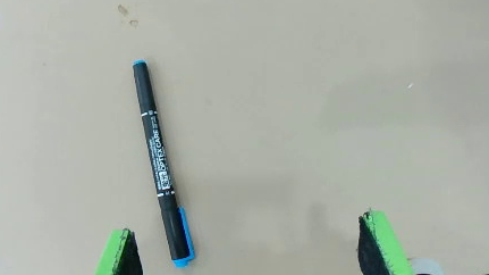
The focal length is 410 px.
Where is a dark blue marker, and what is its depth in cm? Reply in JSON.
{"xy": [159, 165], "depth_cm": 24.8}
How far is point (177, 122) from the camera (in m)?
0.26
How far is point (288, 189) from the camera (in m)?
0.24
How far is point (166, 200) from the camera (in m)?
0.24
